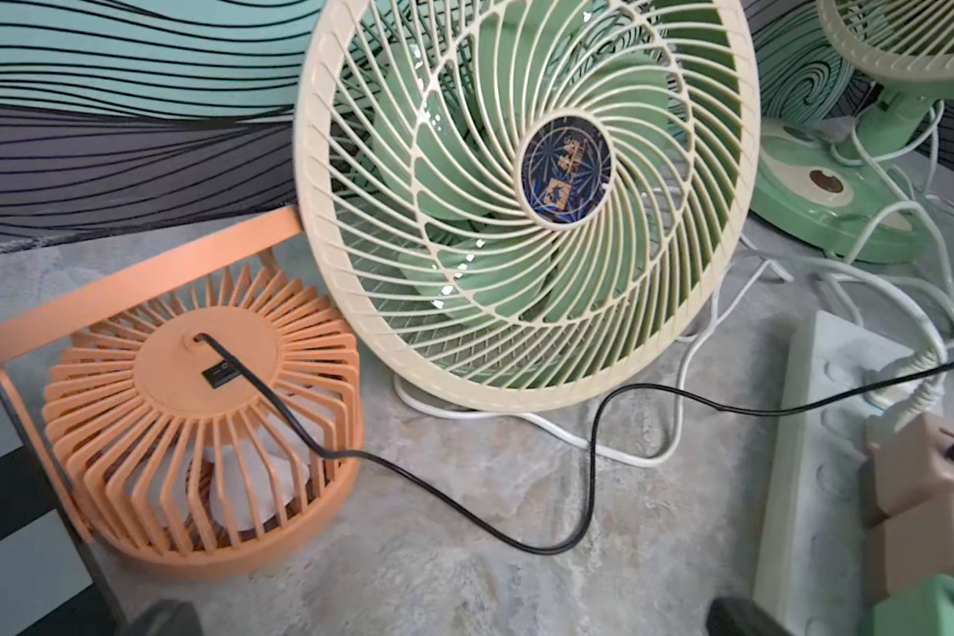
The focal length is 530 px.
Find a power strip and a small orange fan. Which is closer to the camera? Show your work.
Power strip: at (807, 583), depth: about 22.5 cm
Small orange fan: at (191, 475), depth: about 19.1 cm
Comparison: 19.1 < 22.5
Closer to the camera: small orange fan
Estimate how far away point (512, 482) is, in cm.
27.1
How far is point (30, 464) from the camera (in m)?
0.213
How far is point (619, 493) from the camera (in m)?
0.275
